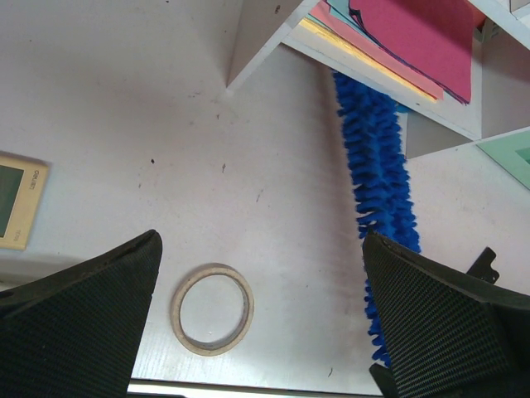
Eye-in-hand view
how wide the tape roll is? around 0.093 metres
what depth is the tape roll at around 0.352 metres
